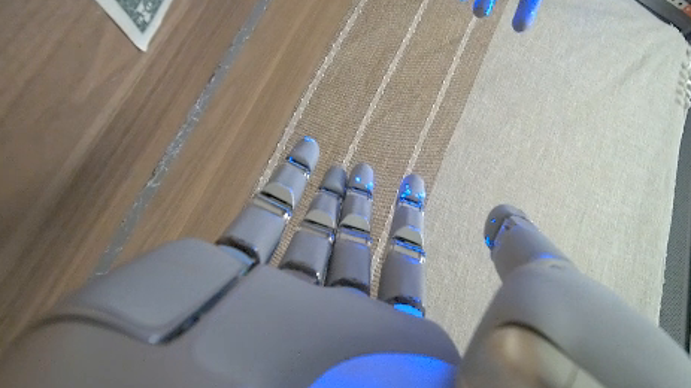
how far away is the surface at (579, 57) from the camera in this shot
It's 72.2 centimetres away.
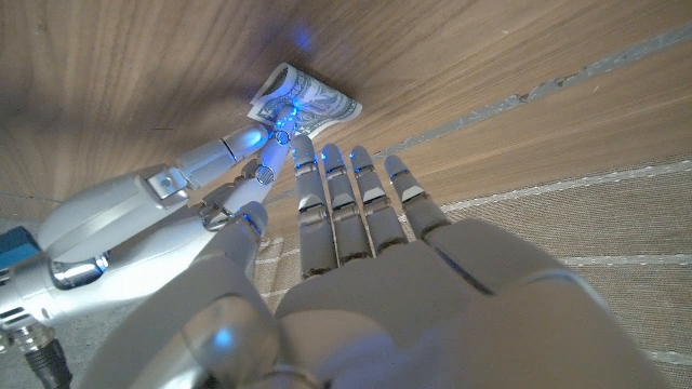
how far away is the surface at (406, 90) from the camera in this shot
It's 18.9 centimetres away.
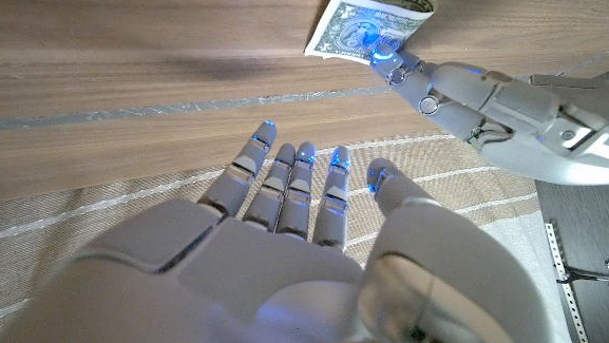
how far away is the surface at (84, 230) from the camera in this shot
It's 42.9 centimetres away.
